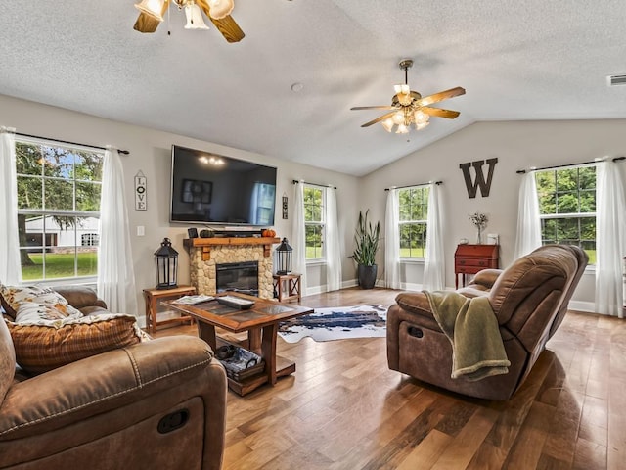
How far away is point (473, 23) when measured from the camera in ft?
8.82

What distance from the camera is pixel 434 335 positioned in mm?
2170

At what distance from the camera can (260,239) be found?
15.9 feet

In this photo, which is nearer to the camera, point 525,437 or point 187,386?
point 187,386

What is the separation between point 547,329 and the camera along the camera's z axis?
236cm

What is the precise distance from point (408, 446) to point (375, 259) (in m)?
5.30

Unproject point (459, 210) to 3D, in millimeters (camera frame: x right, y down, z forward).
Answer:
(2600, -444, 5754)

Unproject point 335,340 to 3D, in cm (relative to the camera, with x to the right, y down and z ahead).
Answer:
(24, 110, 338)

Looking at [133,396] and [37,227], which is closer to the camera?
[133,396]

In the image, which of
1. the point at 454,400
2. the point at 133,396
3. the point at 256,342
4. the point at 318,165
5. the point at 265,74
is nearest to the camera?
the point at 133,396

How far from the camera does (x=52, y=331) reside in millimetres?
1107

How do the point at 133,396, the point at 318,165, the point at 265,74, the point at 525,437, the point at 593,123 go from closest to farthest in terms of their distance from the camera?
1. the point at 133,396
2. the point at 525,437
3. the point at 265,74
4. the point at 593,123
5. the point at 318,165

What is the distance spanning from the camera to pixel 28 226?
332 centimetres

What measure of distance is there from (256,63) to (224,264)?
8.51 feet

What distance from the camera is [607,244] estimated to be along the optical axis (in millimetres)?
4297

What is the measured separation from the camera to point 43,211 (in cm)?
338

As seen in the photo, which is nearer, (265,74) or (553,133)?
(265,74)

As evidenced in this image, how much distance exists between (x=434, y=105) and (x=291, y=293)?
3656 mm

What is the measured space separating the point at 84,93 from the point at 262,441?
3.52 meters

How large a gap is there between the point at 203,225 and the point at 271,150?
1595 mm

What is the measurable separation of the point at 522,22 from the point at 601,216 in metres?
3.19

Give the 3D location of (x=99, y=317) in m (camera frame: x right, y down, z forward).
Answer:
(-0.76, 0.29, 1.15)

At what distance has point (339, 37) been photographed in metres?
2.98
